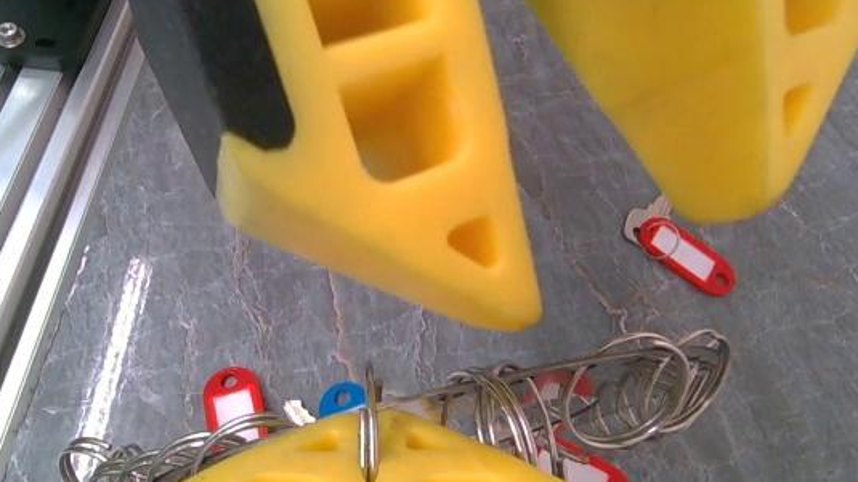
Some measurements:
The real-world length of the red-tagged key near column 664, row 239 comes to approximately 4.9 centimetres.
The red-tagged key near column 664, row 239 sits 29.5 centimetres from the camera.
